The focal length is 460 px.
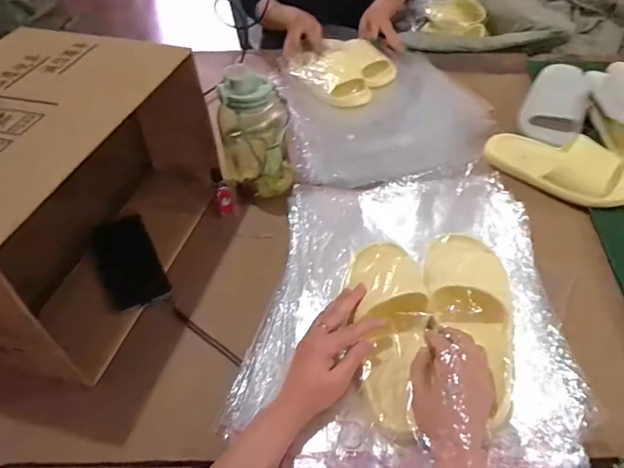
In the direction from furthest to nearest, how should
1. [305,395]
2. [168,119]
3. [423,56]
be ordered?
1. [423,56]
2. [168,119]
3. [305,395]

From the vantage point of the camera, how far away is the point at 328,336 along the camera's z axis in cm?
52.9

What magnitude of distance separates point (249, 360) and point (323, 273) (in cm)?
14.8

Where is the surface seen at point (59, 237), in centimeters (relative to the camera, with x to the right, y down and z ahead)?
(-39.7, 0.6, 74.9)

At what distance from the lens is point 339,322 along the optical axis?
0.55m

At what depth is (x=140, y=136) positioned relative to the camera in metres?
0.79

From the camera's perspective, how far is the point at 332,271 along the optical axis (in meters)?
0.63

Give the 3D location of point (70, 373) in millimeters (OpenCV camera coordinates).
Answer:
(-307, 178, 607)

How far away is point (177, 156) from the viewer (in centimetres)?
84.9

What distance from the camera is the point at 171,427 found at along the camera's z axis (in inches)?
21.76

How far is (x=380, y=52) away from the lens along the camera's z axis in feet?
3.33

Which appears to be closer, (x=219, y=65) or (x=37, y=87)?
(x=37, y=87)

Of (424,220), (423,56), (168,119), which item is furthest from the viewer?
(423,56)

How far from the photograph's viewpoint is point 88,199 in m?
0.76

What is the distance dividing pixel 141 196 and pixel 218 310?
9.71 inches

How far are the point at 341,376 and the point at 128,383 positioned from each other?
32.5 centimetres

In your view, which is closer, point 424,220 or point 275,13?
point 424,220

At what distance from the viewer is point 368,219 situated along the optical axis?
692 mm

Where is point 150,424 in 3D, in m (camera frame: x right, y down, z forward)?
(-0.188, 0.223, 0.550)

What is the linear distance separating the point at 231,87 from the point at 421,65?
537 millimetres

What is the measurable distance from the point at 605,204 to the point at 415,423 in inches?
19.03

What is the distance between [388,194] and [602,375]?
370 mm
